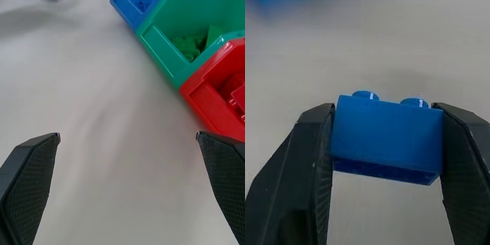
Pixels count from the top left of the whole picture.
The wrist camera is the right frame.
How wide should I open the fingers to get around the small blue block at (387, 138)? Tell me briefly. -> roughly 2.2 cm
What's the distance to the small blue block at (387, 138) from the camera position? Tell me briefly. -> 8.8 cm, roughly.
I need the length of the small blue block at (387, 138). Tell me briefly. -> Somewhere around 3.1 cm.
